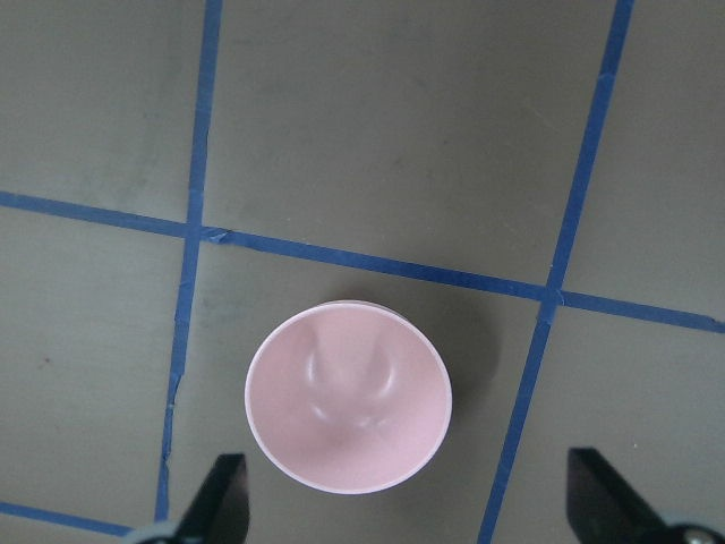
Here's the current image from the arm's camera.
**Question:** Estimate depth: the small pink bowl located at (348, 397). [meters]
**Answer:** Around 0.357 metres

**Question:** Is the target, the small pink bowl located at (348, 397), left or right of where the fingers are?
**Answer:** Left

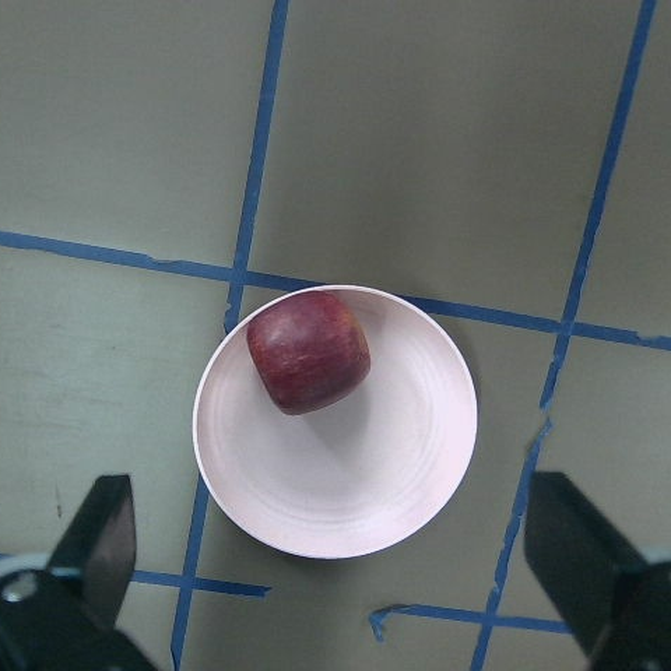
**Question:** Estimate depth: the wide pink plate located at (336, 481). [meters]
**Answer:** Around 0.483 metres

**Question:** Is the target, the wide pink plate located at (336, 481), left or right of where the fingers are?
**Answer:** Right

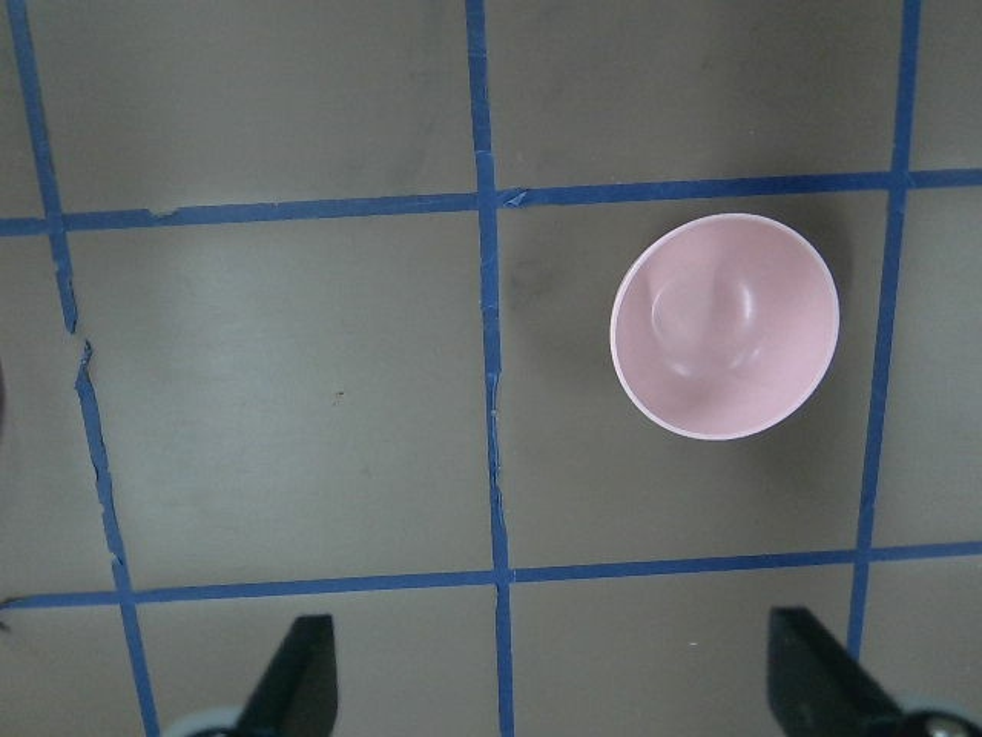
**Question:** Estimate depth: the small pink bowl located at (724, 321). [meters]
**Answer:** Around 0.419 metres

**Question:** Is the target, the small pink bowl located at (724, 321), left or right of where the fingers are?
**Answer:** Right

